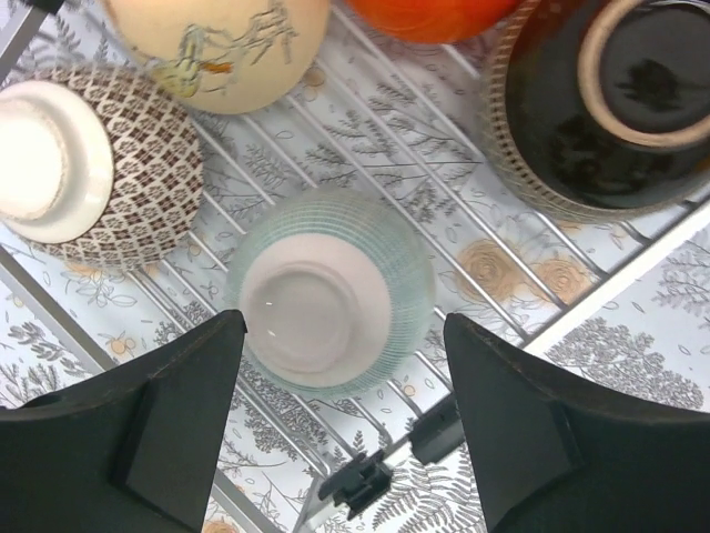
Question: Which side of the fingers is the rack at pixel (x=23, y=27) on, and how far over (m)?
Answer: 0.165 metres left.

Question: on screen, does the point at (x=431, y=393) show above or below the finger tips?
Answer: Below.

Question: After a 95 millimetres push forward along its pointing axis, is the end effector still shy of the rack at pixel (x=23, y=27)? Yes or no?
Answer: Yes.

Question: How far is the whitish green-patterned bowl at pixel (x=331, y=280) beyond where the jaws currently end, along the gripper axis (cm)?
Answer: Roughly 2.3 centimetres.

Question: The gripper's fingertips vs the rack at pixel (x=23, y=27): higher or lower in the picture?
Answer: Lower.

